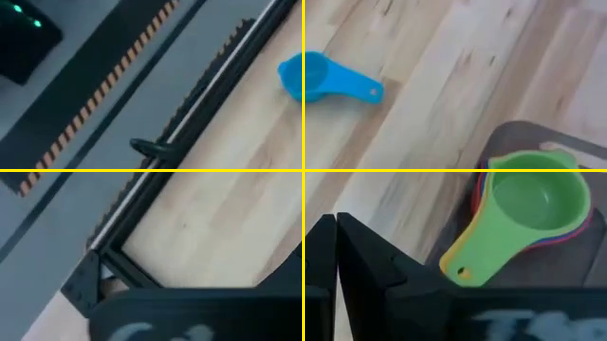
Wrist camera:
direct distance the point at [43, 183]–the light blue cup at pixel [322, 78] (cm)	191.3
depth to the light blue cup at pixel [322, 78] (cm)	40.5
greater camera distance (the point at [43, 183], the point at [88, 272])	point at [43, 183]
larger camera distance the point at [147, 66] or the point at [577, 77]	point at [147, 66]
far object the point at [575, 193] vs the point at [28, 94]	point at [28, 94]
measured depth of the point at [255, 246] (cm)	36.8
